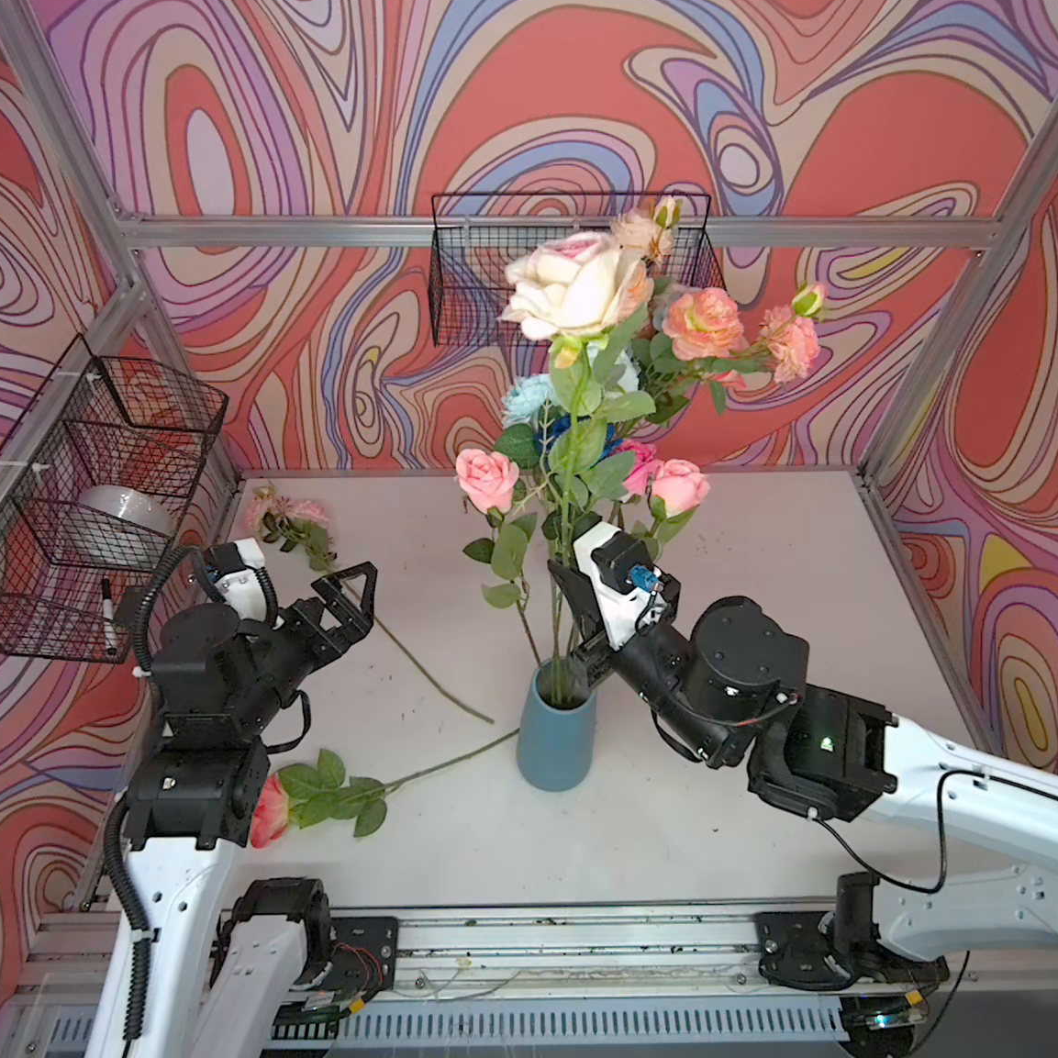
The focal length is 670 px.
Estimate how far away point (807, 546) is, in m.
1.135
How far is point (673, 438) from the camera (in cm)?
123.9
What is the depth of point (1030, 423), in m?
0.897
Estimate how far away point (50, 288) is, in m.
0.805
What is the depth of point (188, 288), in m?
0.992
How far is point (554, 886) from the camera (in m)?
0.792
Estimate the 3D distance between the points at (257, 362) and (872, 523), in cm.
108.8
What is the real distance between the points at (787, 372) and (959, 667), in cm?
64.9
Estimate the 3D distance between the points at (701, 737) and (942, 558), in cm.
84.0
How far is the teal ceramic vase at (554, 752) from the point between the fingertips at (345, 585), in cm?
37.7
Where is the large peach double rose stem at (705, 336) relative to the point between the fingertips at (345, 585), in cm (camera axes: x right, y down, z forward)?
36.6, -25.0, -3.6
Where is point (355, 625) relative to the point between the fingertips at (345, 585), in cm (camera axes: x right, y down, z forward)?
3.4, 2.9, -9.5
